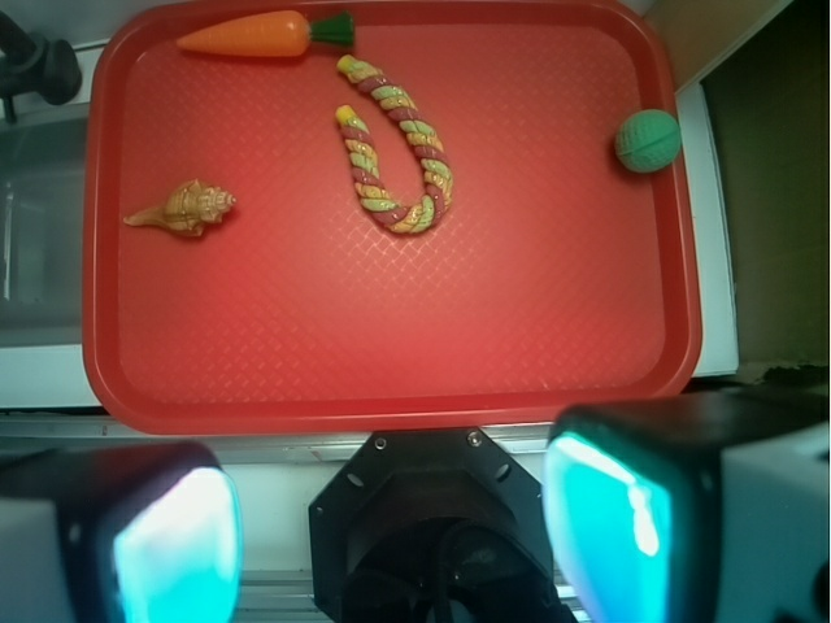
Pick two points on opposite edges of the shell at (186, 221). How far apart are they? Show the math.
Physical size ≈ 2.8 cm
Edges: (171, 195), (195, 237)
Size in the image = √((195 − 171)² + (237 − 195)²) = 48 px
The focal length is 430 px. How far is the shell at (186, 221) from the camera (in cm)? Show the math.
Distance from the camera = focal length × physical size / size in the image = 430 × 2.8 / 48 = 25.1 cm
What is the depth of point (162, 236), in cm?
27.9
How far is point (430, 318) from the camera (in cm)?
27.9
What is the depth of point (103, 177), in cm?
27.0
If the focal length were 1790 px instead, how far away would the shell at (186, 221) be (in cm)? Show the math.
Distance from the camera = focal length × physical size / size in the image = 1790 × 2.8 / 48 = 104.4 cm
